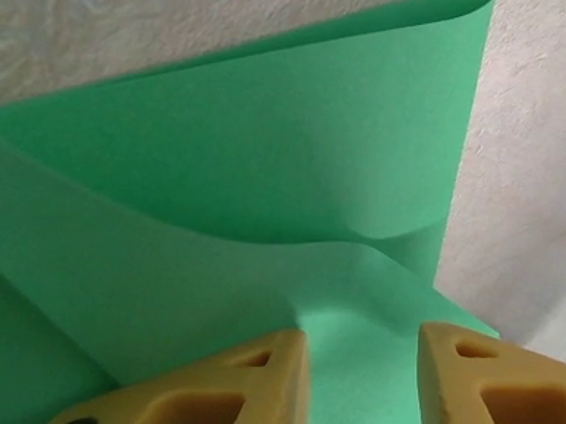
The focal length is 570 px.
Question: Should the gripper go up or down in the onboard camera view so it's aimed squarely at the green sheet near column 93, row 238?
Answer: up

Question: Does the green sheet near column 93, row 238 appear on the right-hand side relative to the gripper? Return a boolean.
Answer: false

